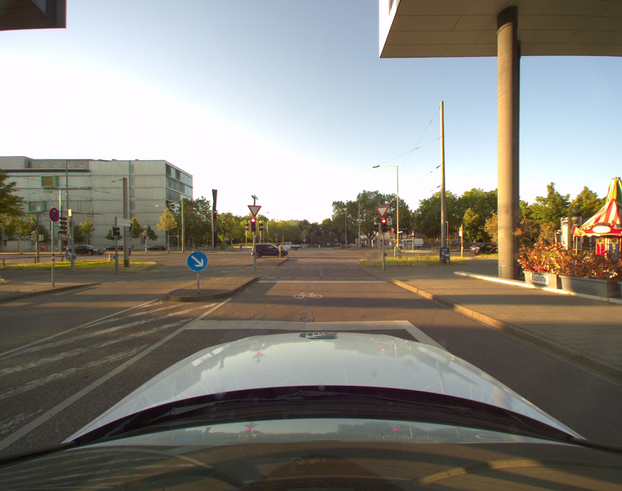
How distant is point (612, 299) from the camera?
5.45 meters

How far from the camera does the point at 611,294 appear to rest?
5.59m

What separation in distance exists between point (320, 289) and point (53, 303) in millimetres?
8112

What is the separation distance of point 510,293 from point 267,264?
1367 cm

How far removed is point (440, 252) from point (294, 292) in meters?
13.3

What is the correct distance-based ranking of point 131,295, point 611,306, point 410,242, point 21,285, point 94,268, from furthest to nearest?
point 410,242
point 94,268
point 21,285
point 131,295
point 611,306

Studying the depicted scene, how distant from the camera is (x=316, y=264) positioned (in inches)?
702

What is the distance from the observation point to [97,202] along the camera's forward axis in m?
68.6

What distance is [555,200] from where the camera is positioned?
2175 cm

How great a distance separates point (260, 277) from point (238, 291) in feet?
11.1

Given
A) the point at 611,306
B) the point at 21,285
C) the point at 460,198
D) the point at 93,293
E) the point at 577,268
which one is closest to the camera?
the point at 611,306

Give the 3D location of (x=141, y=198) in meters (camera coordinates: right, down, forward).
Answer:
(-51.46, -13.20, 68.82)

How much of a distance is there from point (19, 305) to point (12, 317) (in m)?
2.01

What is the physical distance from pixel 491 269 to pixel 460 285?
6.80 meters

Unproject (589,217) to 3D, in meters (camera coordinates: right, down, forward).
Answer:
(9.25, -0.88, 7.85)

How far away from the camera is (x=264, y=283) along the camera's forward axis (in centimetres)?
963

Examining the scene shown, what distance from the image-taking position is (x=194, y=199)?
7274 centimetres

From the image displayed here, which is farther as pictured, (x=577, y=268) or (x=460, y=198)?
(x=460, y=198)

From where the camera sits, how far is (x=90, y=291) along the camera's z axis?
8722 mm

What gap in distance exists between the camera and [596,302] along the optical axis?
17.9 feet

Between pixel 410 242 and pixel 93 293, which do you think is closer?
pixel 93 293

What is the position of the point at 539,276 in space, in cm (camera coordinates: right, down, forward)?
(690, 100, 718)

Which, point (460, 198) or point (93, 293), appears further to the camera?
point (460, 198)
